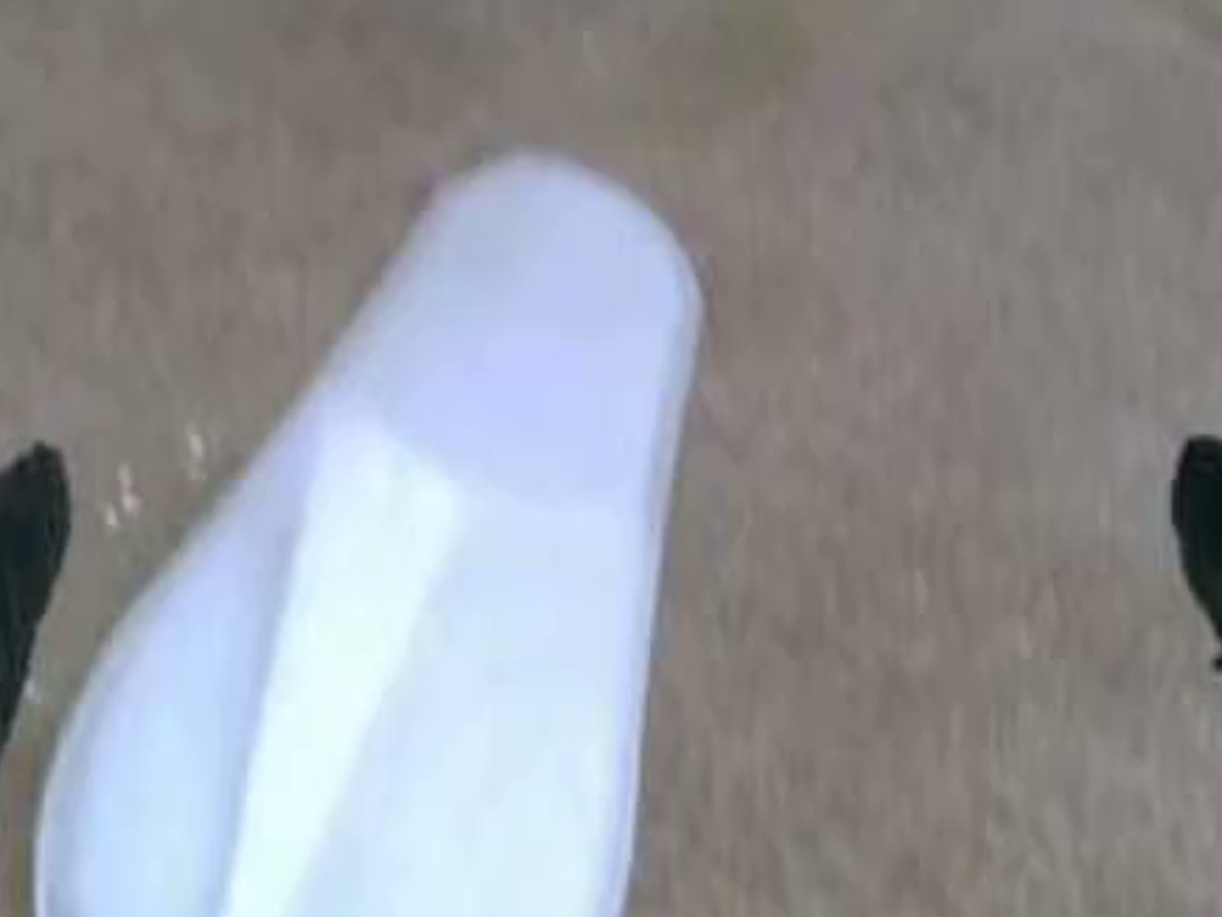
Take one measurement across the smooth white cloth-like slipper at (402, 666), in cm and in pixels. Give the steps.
Real span ≈ 11.1 cm
Edge pixels: (152, 580), (640, 749)
Span in the image = √((640 − 152)² + (749 − 580)²) = 516 px
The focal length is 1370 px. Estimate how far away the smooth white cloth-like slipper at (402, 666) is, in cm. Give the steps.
Depth = focal length × real span / span in the image = 1370 × 11.1 / 516 = 29.5 cm
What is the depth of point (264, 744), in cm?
27.3
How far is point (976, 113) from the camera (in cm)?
56.2
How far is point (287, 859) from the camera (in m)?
0.258
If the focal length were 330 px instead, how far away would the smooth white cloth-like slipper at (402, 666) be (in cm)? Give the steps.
Depth = focal length × real span / span in the image = 330 × 11.1 / 516 = 7.1 cm
